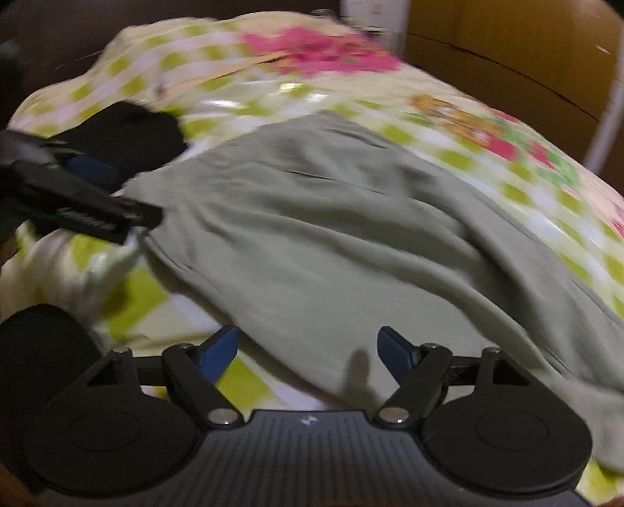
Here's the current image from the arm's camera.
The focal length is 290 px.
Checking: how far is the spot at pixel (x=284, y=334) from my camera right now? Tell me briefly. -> 16.7 centimeters from the camera.
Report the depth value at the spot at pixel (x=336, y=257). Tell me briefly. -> The spot at pixel (x=336, y=257) sits about 22.1 centimeters away.
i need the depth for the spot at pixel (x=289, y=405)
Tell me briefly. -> Somewhere near 15.7 centimeters.
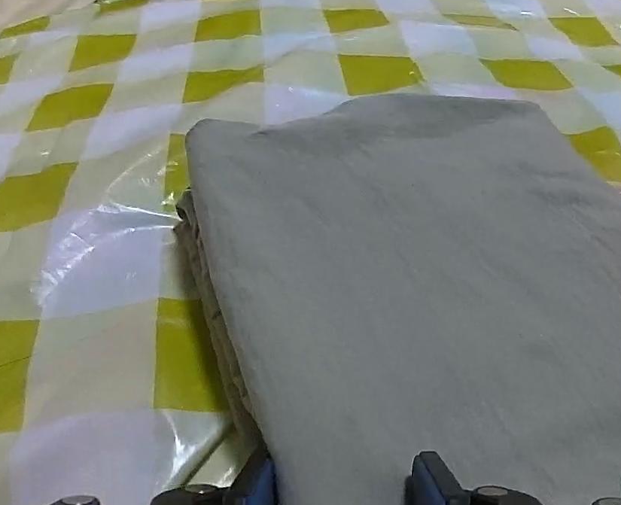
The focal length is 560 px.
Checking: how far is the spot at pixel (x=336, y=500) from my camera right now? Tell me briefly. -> 13.2 centimeters from the camera.
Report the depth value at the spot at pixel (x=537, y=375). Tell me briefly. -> The spot at pixel (x=537, y=375) sits about 17.1 centimeters away.
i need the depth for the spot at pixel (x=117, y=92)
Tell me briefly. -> Somewhere near 37.6 centimeters.
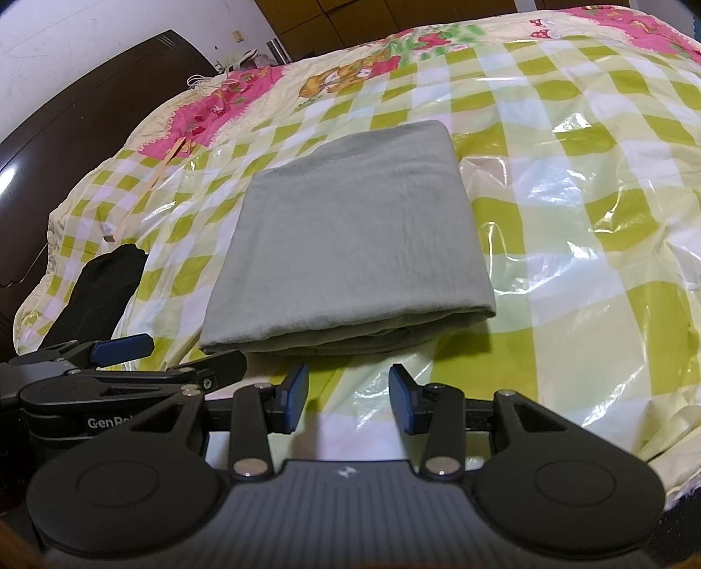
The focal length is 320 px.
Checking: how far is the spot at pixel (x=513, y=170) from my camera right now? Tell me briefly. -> 23.6 centimeters from the camera.
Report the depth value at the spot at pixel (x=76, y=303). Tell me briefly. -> The spot at pixel (x=76, y=303) sits about 45.2 centimeters away.
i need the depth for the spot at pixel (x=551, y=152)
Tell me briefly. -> Somewhere near 22.9 centimeters.
